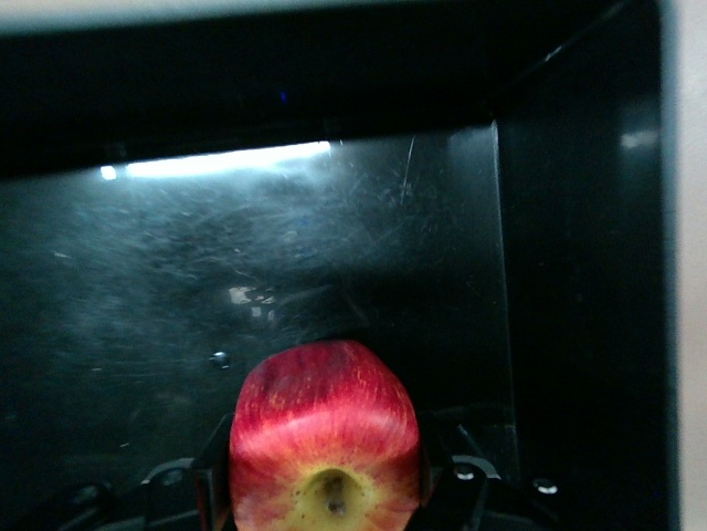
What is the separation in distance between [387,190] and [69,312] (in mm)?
163

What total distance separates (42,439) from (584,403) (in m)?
0.253

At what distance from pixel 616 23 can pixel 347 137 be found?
0.374 ft

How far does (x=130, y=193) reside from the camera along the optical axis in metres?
0.197

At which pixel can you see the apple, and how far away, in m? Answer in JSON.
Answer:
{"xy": [326, 441], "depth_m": 0.124}

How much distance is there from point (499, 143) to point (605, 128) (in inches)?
2.83

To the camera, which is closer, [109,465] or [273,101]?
[273,101]

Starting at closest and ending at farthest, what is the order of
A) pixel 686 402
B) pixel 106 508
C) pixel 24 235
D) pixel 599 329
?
pixel 106 508 < pixel 686 402 < pixel 599 329 < pixel 24 235

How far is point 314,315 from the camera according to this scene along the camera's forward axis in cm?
21.5

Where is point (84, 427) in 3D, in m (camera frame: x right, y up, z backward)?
(-0.135, -0.078, -0.210)

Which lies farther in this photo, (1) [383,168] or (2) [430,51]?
(1) [383,168]

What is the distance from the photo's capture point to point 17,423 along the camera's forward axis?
207mm

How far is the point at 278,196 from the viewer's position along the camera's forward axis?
205mm

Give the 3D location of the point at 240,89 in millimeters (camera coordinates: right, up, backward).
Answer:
(-43, 66, -156)

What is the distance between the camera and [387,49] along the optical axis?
0.138 meters

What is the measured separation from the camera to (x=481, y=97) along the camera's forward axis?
0.669 ft

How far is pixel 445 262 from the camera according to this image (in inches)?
8.59

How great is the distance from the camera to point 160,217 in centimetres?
20.0
